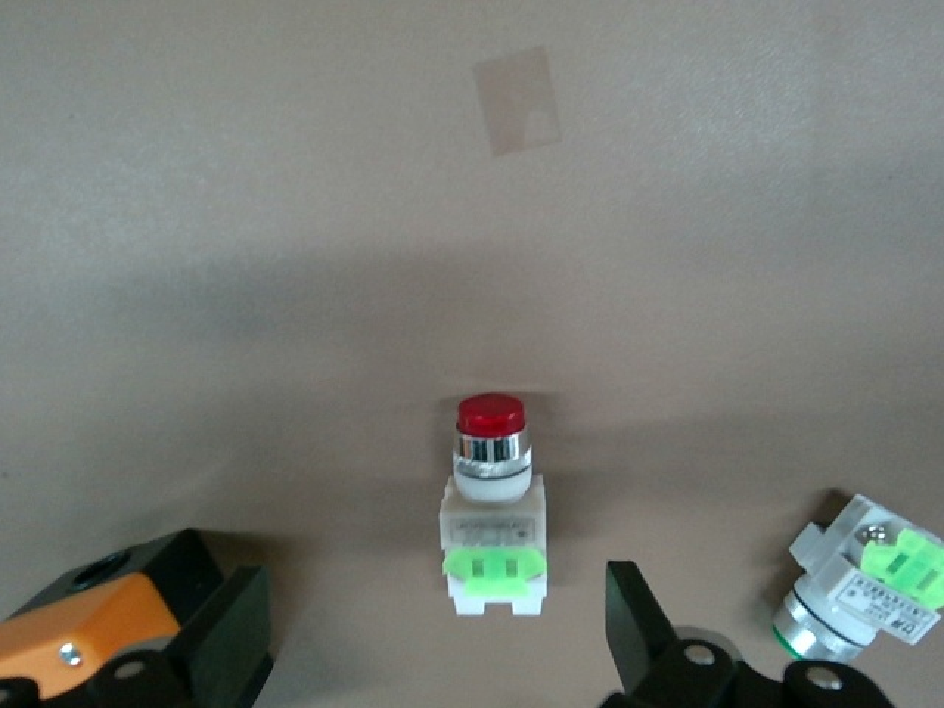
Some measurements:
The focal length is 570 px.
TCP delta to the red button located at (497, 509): Right 1.8 centimetres, up 0.8 centimetres and forward 3.3 centimetres.
